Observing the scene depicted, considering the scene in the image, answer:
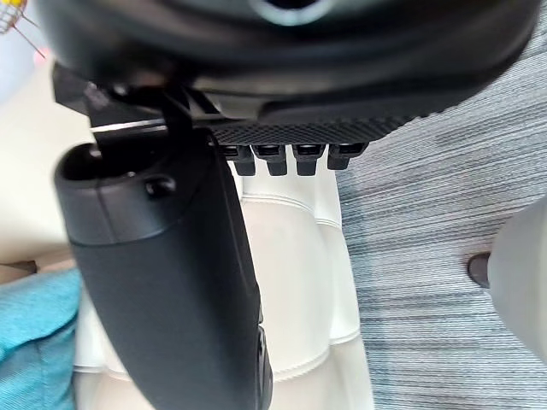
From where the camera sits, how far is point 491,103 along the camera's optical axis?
0.524 metres

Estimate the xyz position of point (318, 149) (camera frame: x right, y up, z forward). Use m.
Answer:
(0.014, 0.021, 0.093)

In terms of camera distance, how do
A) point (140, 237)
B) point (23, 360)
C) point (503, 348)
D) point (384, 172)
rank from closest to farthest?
point (140, 237)
point (23, 360)
point (503, 348)
point (384, 172)

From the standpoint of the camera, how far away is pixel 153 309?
0.050 m

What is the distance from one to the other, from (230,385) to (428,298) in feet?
1.830

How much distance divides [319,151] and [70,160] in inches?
2.83

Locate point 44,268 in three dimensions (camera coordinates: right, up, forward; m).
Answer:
(-0.359, -0.092, 0.388)

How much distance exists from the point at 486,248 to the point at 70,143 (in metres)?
0.669

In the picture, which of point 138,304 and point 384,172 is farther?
point 384,172

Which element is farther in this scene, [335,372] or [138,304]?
[335,372]

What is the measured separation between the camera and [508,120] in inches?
19.87

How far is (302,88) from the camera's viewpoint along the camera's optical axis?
0.049 m

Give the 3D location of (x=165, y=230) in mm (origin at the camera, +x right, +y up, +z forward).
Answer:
(-20, -4, 45)

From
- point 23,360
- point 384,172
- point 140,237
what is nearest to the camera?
point 140,237

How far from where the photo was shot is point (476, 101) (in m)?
0.537

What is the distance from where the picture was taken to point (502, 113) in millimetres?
511

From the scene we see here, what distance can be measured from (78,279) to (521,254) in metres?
0.543

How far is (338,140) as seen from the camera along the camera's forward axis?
0.258ft

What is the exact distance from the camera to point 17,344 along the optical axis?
0.936 feet

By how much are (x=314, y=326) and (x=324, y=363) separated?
0.148 feet

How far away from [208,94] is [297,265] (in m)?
0.272

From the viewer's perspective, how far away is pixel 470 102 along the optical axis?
1.778ft

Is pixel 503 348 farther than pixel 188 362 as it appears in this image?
Yes
